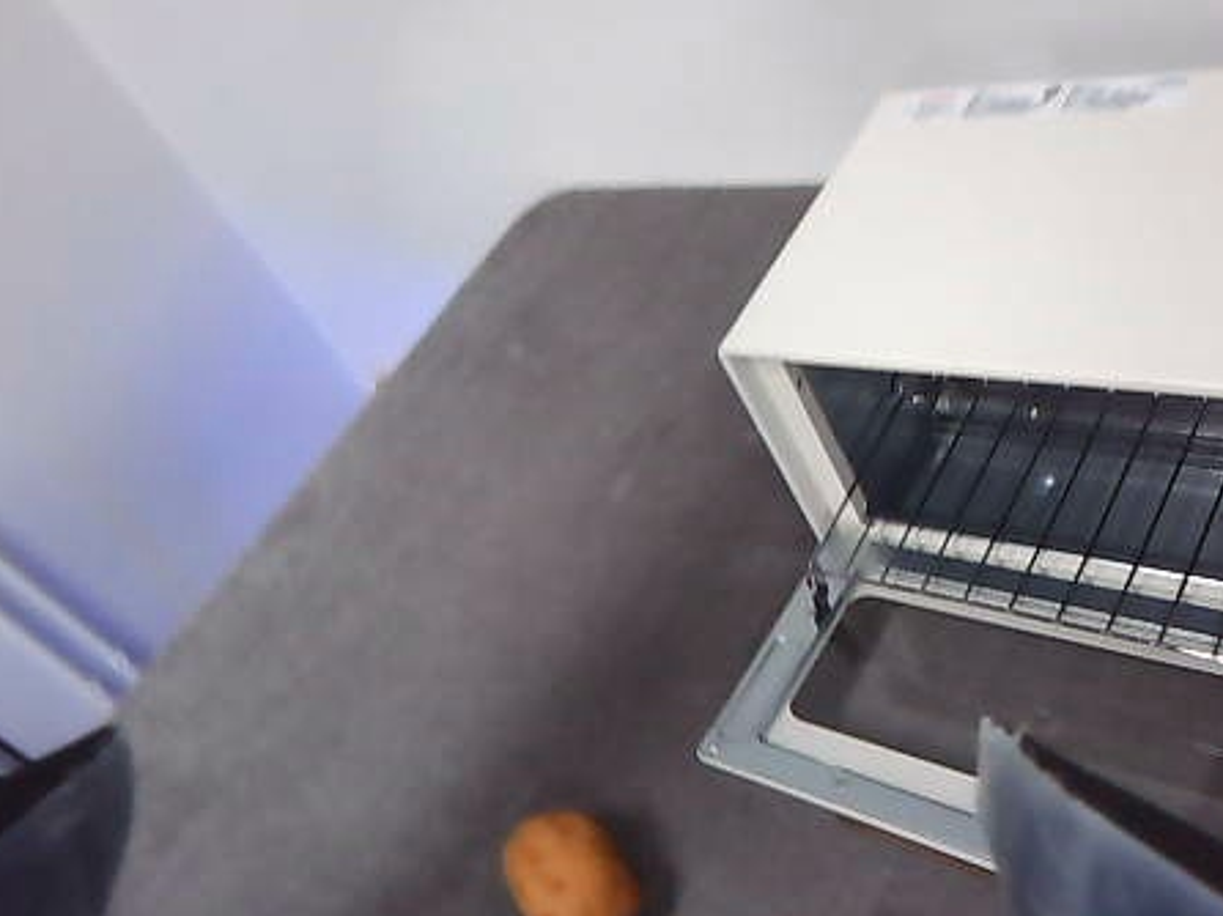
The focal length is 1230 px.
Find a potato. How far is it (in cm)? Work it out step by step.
Pixel: (579, 895)
Opposite edges: (521, 913), (619, 853)
Size in pixels = √((619 - 521)² + (913 - 853)²) = 115 px
True size ≈ 6.0 cm
Depth = focal length · true size / size in pixels = 1230 · 6.0 / 115 = 64.2 cm
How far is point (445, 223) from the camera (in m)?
1.366
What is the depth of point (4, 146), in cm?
139.2
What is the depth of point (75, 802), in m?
0.111
